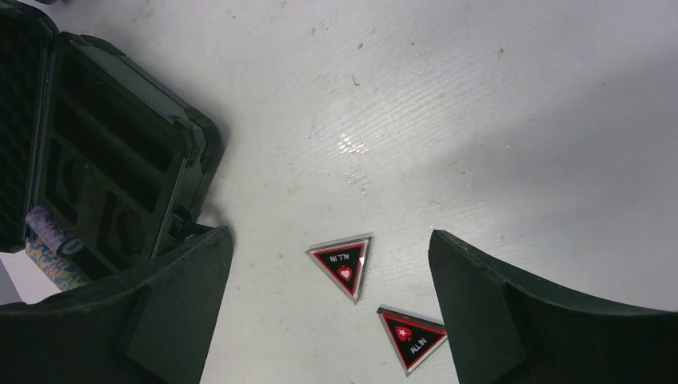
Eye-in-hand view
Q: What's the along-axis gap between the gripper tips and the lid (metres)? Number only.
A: 0.273
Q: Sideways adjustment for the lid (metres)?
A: 0.313 left
